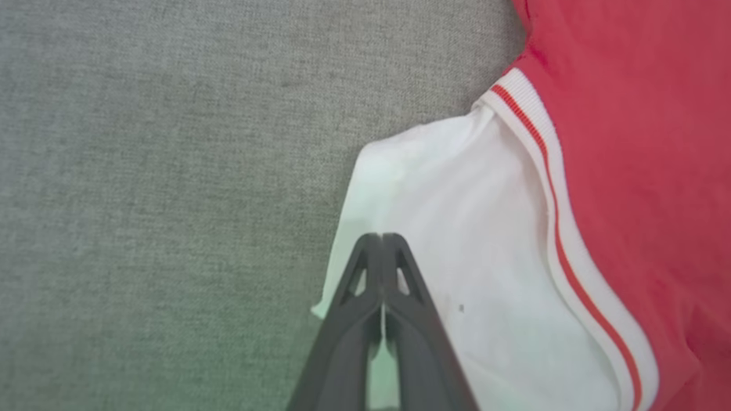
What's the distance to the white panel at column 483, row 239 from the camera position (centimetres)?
13.0 centimetres.
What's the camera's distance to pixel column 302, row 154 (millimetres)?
134 millimetres.
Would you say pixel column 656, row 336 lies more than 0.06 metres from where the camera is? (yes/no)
Yes.
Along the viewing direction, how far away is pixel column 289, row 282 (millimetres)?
127 millimetres.
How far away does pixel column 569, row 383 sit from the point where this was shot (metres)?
0.117 metres.
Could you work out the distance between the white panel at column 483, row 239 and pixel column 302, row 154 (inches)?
2.7 inches.
